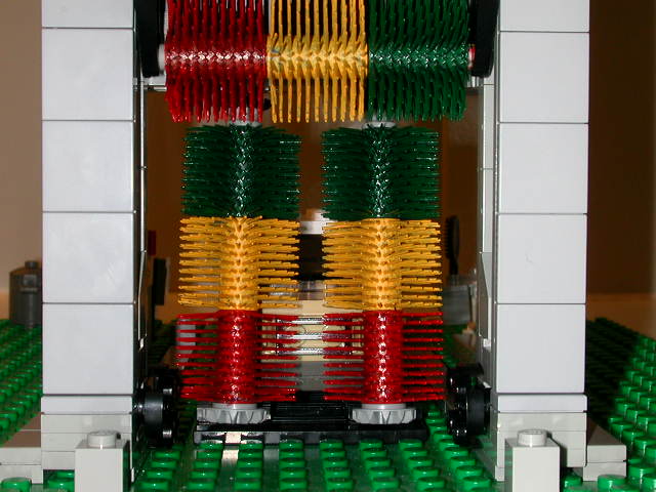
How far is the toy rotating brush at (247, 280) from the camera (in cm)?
26.1
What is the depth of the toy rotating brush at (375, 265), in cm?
26.1
